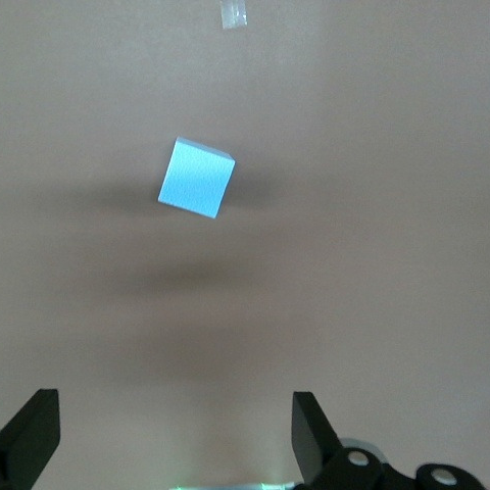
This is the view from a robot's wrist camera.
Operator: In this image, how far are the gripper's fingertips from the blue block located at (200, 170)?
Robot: ~26.5 cm.
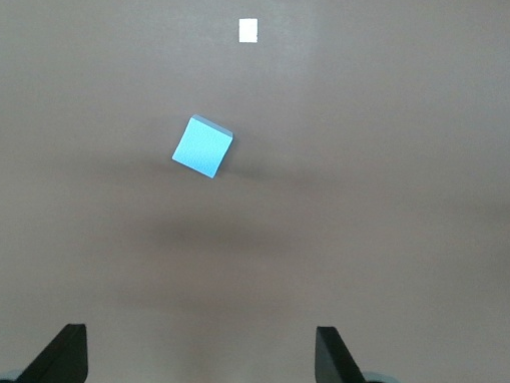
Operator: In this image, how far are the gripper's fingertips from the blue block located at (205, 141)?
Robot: ~36.5 cm.
